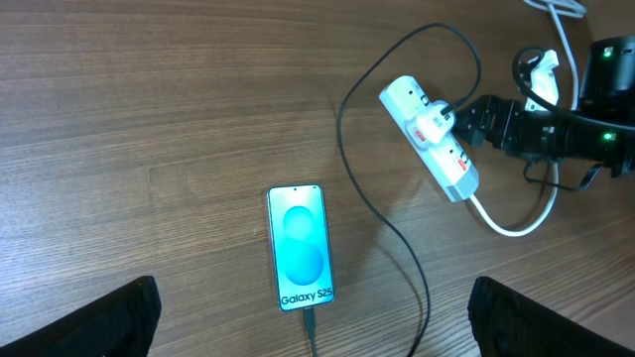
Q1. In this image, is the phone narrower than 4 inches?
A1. yes

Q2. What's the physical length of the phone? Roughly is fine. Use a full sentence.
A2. At its longest, the phone measures roughly 6 inches.

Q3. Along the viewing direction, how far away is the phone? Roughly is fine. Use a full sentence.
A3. The phone appears at a camera distance of 15 inches.

